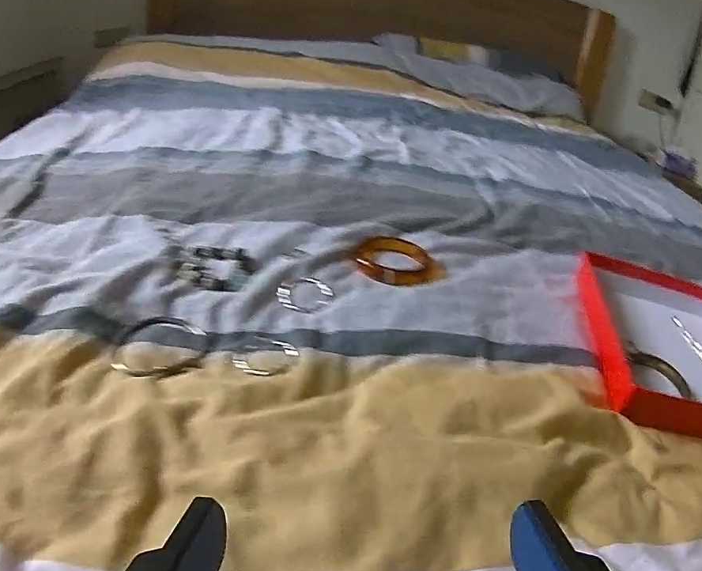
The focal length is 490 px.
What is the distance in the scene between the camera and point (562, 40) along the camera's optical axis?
170.4cm

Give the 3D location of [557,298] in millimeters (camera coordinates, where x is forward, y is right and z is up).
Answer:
(456, 205, -7)

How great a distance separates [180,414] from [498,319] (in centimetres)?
26.9

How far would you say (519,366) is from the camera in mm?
353

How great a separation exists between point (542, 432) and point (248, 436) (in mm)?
188

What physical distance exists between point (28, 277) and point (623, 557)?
1.667ft

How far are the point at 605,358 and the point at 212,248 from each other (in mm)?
364

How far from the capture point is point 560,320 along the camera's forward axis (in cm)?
42.2

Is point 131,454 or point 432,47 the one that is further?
point 432,47

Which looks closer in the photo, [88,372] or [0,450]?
[0,450]

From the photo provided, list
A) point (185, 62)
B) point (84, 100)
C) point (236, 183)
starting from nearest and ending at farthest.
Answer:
1. point (236, 183)
2. point (84, 100)
3. point (185, 62)

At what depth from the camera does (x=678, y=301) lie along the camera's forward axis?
468 mm

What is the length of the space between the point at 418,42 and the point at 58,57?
1.537 m

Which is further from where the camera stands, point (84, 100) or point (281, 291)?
point (84, 100)

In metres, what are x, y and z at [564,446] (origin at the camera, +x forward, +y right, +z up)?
(0.285, 0.140, -0.101)

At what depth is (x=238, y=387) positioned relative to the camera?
0.992 ft

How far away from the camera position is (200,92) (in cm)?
115.0

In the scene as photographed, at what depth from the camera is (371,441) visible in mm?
264

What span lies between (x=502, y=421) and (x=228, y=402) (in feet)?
0.577

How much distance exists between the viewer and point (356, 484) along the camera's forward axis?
0.772 feet

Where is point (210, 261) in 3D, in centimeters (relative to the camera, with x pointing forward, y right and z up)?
(43.0, -12.6, 2.5)

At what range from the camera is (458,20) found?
168.9 cm

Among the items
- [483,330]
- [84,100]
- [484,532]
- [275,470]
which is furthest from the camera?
[84,100]
